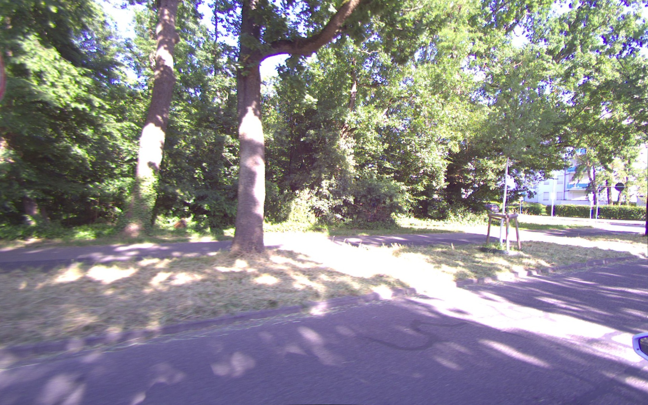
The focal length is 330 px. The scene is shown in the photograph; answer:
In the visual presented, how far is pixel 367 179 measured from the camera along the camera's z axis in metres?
16.5

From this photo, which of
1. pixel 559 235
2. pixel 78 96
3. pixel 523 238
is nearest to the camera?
pixel 78 96

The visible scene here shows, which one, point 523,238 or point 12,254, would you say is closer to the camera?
point 12,254

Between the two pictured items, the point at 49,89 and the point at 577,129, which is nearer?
the point at 49,89

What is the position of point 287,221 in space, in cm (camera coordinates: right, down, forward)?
(-167, 70, 1435)

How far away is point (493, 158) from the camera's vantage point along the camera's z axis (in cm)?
1942

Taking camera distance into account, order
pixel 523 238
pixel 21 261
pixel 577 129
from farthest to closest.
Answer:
pixel 577 129
pixel 523 238
pixel 21 261

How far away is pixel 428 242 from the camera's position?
33.4 feet

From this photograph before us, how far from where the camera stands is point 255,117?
801cm

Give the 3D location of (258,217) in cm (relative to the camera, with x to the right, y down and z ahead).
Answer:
(-156, 28, 764)

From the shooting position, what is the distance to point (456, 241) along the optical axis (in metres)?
10.5

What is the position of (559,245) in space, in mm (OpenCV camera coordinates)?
(7769, 1304, 11090)

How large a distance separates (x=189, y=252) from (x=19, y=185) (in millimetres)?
5970

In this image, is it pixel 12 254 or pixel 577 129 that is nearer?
pixel 12 254

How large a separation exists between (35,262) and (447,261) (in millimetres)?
8003

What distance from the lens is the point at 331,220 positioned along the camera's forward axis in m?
16.4

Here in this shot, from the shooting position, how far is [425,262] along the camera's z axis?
7.12 meters

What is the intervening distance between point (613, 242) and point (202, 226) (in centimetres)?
1538

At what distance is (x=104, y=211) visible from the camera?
13.6 m

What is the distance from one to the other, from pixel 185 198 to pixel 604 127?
23726mm

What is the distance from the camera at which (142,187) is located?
1072 centimetres

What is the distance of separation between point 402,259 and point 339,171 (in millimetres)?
9079

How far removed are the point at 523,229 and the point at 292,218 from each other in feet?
38.7
